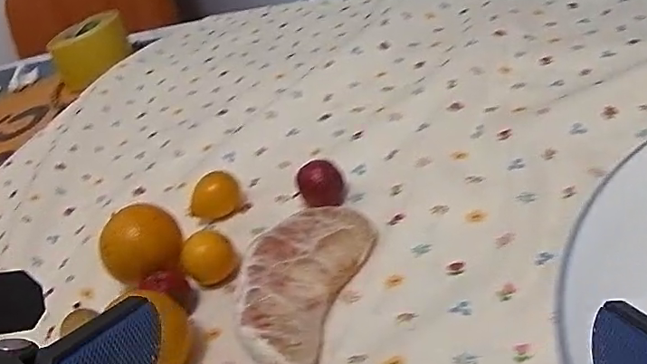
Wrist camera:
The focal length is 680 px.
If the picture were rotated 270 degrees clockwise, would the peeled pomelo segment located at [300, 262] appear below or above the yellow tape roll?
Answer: above
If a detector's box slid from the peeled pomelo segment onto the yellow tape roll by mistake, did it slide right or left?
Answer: left
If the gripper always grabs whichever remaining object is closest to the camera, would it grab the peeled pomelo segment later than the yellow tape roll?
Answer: no
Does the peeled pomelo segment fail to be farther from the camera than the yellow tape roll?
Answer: yes
